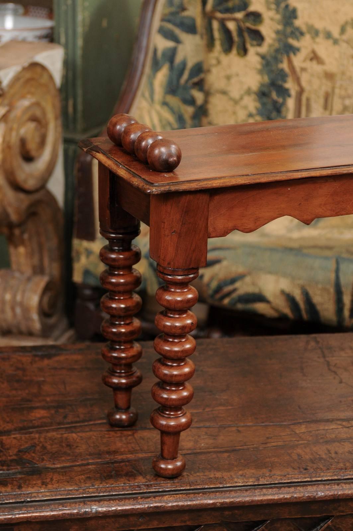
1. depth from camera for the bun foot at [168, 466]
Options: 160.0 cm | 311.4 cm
160.0 cm
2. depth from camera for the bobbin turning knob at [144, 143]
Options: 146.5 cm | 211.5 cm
146.5 cm
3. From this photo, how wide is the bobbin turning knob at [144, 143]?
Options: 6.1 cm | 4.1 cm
4.1 cm
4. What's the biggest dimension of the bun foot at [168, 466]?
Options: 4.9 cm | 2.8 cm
4.9 cm
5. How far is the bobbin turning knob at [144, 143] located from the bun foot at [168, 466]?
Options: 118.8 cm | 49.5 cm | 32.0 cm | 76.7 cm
49.5 cm
